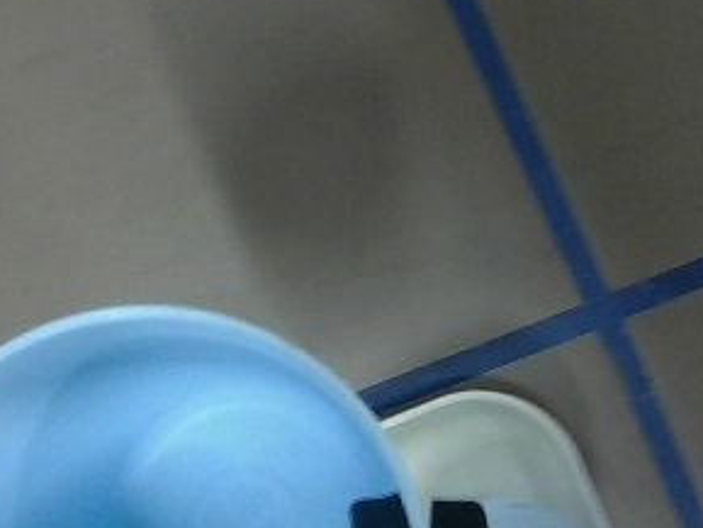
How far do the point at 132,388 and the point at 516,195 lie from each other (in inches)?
8.30

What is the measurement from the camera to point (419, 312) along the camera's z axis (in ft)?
1.295

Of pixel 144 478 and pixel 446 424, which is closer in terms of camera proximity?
pixel 144 478

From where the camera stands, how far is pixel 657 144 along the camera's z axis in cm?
38.7

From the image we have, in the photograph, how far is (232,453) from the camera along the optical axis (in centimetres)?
22.3

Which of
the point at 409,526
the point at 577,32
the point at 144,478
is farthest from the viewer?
the point at 577,32

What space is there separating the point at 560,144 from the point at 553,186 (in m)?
0.014

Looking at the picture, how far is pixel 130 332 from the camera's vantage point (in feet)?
0.607

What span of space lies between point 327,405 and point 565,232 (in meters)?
0.218

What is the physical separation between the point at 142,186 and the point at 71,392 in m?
0.201

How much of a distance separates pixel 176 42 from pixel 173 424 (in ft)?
0.647

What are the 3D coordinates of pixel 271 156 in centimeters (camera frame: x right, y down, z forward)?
(-2.8, -3.7, 39.0)

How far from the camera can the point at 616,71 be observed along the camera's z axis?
1.262 ft

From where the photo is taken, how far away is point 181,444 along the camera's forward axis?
223 millimetres

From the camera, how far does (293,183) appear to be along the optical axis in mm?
391

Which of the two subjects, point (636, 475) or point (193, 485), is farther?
point (636, 475)

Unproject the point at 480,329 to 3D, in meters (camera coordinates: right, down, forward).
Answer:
(0.045, 0.022, 0.395)

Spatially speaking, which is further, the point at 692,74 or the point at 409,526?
the point at 692,74

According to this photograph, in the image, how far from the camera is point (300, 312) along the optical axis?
395 mm

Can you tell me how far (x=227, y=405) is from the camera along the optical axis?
22.2cm

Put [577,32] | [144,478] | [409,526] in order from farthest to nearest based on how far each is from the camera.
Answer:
[577,32], [144,478], [409,526]

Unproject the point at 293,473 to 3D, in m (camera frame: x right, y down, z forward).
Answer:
(-0.011, 0.040, 0.220)

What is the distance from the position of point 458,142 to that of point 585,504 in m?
0.130
